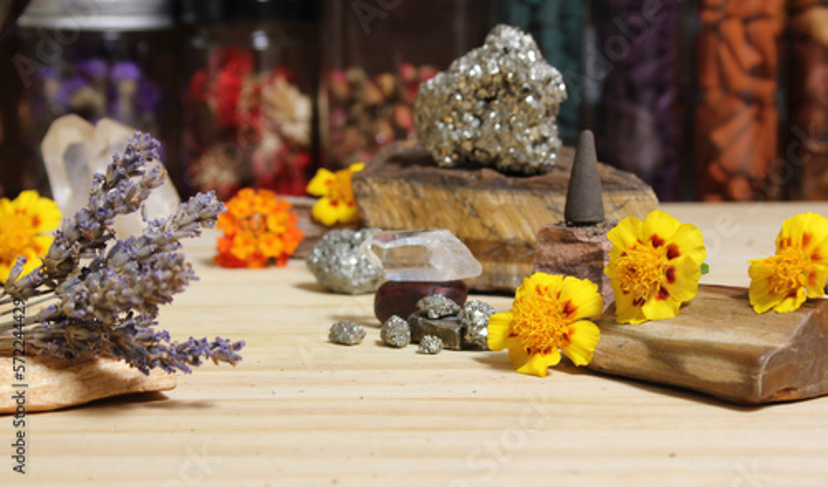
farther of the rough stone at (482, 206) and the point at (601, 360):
the rough stone at (482, 206)
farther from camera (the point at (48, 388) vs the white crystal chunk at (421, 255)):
the white crystal chunk at (421, 255)
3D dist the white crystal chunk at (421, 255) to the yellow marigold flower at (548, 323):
8 cm
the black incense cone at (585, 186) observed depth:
50 cm
